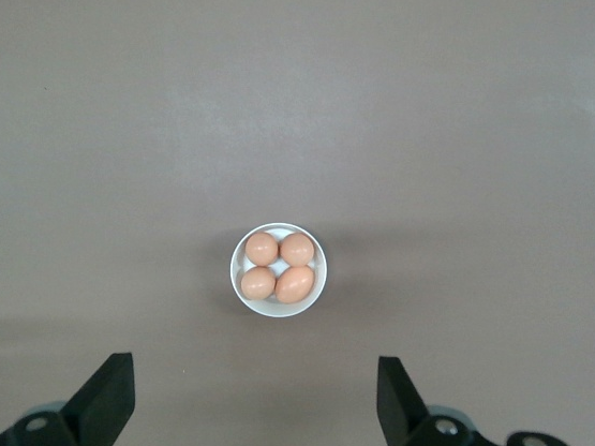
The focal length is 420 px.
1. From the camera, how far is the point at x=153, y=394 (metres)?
0.577
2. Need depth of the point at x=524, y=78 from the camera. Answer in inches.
21.6
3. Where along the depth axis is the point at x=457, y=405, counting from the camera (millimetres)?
599
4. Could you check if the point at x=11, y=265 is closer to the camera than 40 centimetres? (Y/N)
N
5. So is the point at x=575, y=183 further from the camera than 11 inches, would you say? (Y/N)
Y
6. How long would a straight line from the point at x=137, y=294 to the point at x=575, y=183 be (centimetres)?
61.3
